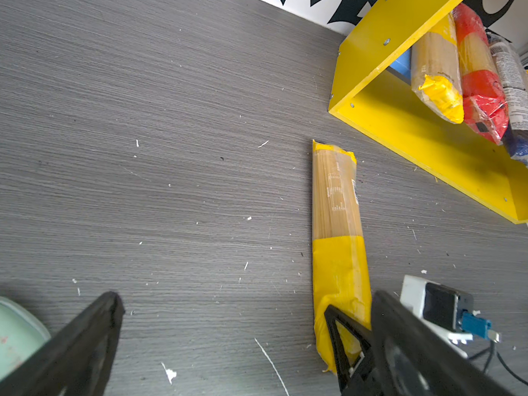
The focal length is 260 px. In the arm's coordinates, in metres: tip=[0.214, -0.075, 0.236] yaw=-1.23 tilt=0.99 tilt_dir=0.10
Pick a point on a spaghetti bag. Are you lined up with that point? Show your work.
Spaghetti bag: pixel (342, 289)
Going straight down, the gripper lands at: (169, 305)
Offset right in the image ≈ 0.202 m
Offset up in the image ≈ 0.014 m
Image right, in the arm's axes = (cos(yaw), sin(yaw)) = (cos(-1.23), sin(-1.23)) = (0.334, -0.942)
Image up, in the arm's axes = (-sin(yaw), cos(yaw)) = (0.942, 0.334)
Move = offset right * image right + offset up * image up = 0.202 * (0.334, -0.942) + 0.014 * (0.942, 0.334) = (0.081, -0.186) m
Goal = tip + move = (0.214, -0.075) + (0.081, -0.186) = (0.295, -0.261) m
Distance to move = sqrt(0.081^2 + (-0.186)^2) = 0.203 m
Lined up (within 0.02 m)? 0.203 >= 0.02, so no
